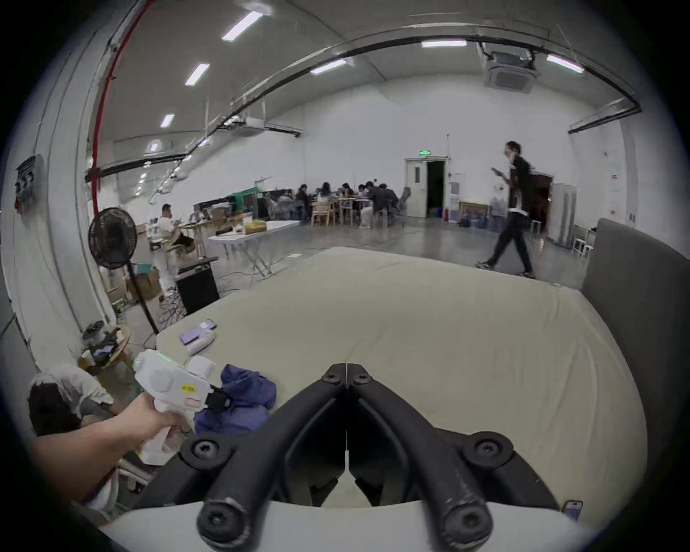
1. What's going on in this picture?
A black gripper faces a bed-like surface in a large white-walled room, with a hand holding a white device on the left, a person walking past, and a group of people sitting at tables in the background.
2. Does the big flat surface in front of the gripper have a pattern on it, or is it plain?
It looks plain, in a pale greenish-beige colour with no obvious pattern.
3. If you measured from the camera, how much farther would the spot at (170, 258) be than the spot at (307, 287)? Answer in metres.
It's 2.17 meters farther away.
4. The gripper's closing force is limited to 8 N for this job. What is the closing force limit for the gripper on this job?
The closing force limit is 8 N.
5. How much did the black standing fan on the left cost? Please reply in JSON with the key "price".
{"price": "can't tell from the photo"}
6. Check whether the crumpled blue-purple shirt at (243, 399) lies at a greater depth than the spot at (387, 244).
No
